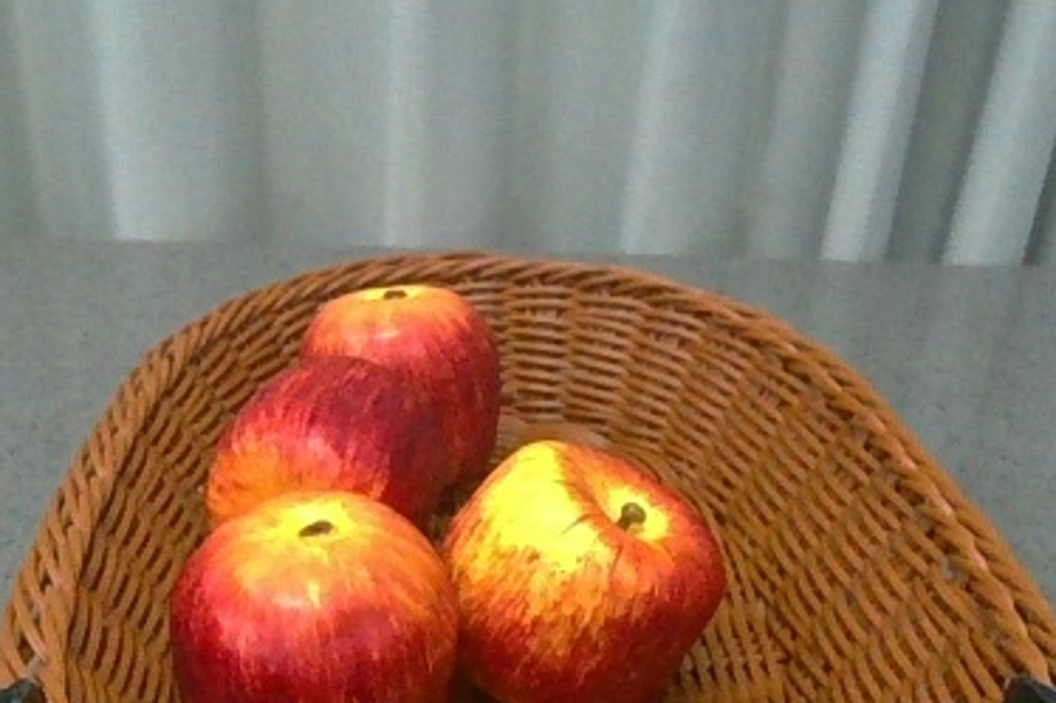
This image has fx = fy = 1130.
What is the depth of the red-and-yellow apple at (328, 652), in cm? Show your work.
True size ≈ 6.2 cm
Opposite edges: (173, 652), (453, 652)
Apparent size = 453 - 173 = 280 px
Depth = focal length × true size / apparent size = 1130 × 6.2 / 280 = 25.0 cm
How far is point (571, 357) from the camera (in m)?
0.432
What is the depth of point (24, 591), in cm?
25.4
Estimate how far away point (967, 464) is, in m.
0.442
